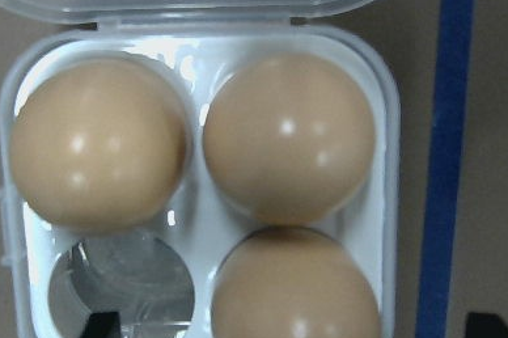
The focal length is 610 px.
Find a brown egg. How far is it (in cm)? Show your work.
Position in the image: (295, 308)
Edges: (212, 322), (379, 322)
Span in pixels = 379 - 212 = 167 px
Actual span ~ 4.0 cm
Depth = focal length * actual span / span in pixels = 610 * 4.0 / 167 = 14.6 cm
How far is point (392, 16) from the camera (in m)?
0.182
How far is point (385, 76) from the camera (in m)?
0.179
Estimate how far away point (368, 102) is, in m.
0.142
